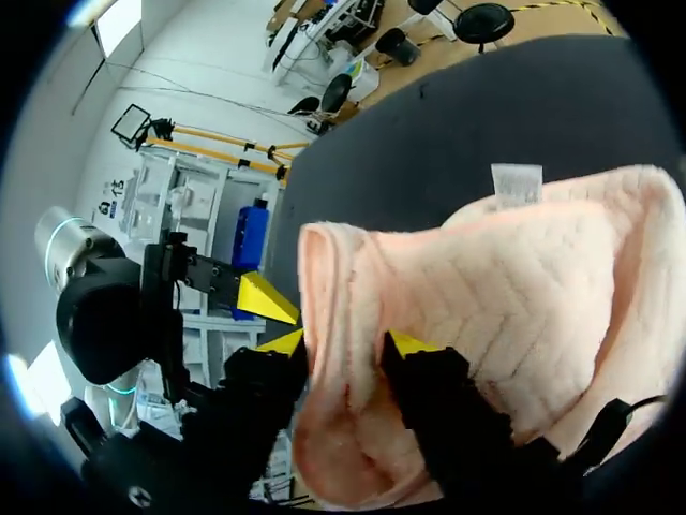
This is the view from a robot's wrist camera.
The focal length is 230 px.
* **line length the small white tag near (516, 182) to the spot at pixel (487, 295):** 8.2 cm
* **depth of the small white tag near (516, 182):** 11.9 cm
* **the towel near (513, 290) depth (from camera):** 9.9 cm
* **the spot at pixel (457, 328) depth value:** 12.1 cm
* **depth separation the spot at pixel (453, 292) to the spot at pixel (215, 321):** 131.9 cm
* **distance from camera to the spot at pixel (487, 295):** 11.0 cm
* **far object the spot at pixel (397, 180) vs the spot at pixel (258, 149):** the spot at pixel (258, 149)
